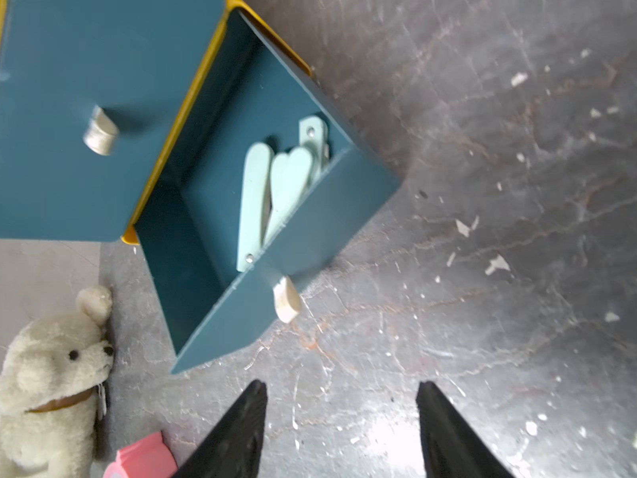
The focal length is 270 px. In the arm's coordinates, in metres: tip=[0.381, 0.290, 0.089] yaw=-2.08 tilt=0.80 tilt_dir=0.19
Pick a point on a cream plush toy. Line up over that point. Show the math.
Cream plush toy: pixel (47, 381)
Spot straight below the gripper: (416, 346)
Error right in the picture: about -0.437 m
Error up in the picture: about -0.086 m
Picture right, in the arm's axes = (cos(yaw), sin(yaw)) = (cos(-2.08), sin(-2.08)) = (-0.487, -0.873)
Picture up, in the arm's axes = (-sin(yaw), cos(yaw)) = (0.873, -0.487)
Move = error right * picture right + error up * picture up = -0.437 * (-0.487, -0.873) + (-0.086) * (0.873, -0.487) = (0.138, 0.423) m
Goal = tip + move = (0.381, 0.290) + (0.138, 0.423) = (0.519, 0.713) m
Length of the move = sqrt(0.138^2 + 0.423^2) = 0.445 m
Lined up before moving (within 0.02 m)? 0.445 >= 0.02, so no
